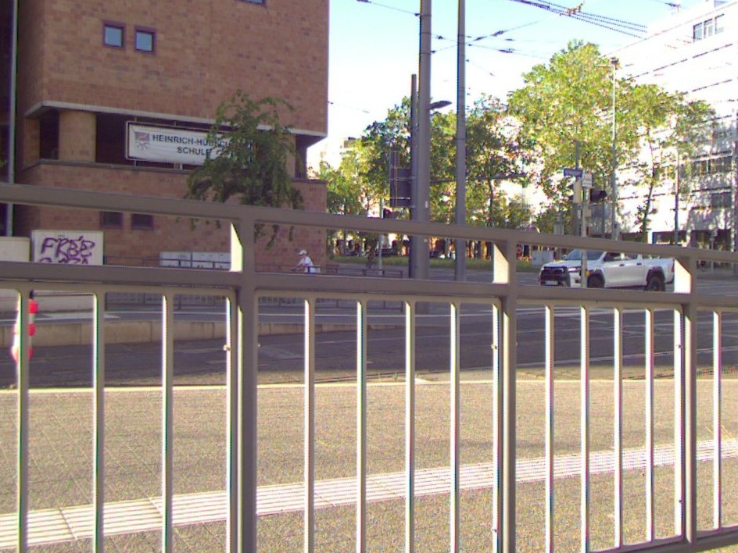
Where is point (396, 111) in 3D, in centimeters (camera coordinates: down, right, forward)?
(-1449, 250, 6952)

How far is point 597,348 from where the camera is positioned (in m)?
10.9

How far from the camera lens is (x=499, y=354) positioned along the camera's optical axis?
33.1 feet

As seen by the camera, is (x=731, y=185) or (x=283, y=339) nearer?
(x=283, y=339)

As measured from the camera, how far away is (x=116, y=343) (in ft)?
34.9

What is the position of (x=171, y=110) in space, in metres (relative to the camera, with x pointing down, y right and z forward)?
(-6.34, -7.86, 30.23)

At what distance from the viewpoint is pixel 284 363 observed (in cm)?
898

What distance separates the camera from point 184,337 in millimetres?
11498

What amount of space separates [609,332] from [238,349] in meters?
6.25

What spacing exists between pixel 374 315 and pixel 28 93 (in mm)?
20824

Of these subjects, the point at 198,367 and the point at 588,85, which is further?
the point at 588,85

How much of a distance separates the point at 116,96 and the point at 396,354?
2284 cm

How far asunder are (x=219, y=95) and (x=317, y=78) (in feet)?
30.3

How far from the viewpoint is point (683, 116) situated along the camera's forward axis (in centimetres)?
6450

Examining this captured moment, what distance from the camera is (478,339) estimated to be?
11.6 m

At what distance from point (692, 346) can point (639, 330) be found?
2208mm

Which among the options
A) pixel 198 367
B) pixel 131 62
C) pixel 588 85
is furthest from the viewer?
pixel 588 85

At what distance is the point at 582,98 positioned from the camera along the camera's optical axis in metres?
66.6

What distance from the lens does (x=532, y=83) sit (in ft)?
237

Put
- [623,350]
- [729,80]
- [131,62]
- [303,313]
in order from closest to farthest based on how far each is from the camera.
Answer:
1. [623,350]
2. [303,313]
3. [131,62]
4. [729,80]

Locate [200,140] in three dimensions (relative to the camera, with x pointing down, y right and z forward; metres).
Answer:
(-5.35, -6.91, 31.12)

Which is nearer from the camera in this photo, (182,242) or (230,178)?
(230,178)

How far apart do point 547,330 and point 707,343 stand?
8.02 ft
